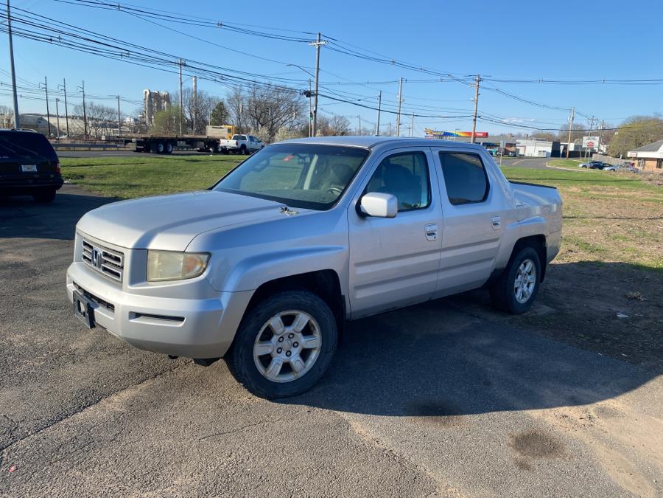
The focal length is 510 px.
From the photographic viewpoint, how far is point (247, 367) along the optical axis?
11.3 ft

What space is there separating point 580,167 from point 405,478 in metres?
85.9

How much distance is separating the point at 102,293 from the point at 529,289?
15.0 feet

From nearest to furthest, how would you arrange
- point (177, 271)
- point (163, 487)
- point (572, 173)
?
point (163, 487) < point (177, 271) < point (572, 173)

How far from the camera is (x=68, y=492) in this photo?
2637 mm

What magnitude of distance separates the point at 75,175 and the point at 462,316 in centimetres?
1829

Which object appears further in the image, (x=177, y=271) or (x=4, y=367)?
(x=4, y=367)

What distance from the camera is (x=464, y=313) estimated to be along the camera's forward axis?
5.80 m

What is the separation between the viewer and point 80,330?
4754 mm

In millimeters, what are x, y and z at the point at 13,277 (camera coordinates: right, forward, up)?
(-3914, 6316, -354)

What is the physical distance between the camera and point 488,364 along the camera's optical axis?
4.42m

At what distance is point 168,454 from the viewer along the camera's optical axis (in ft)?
9.82

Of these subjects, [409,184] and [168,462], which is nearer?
[168,462]

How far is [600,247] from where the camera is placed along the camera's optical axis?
995 cm

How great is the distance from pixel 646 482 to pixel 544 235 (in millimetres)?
3461

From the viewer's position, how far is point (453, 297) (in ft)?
20.9

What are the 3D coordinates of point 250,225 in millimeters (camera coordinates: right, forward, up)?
(-535, 3404, 156)

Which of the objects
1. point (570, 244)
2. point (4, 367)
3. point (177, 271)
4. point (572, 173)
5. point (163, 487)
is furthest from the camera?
point (572, 173)

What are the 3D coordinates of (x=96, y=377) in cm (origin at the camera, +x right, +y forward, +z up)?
(-178, 388, -97)

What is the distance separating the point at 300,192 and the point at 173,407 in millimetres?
1905

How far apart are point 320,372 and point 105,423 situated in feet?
4.82

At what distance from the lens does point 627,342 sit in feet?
16.8

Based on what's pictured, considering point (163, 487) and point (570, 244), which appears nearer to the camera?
point (163, 487)
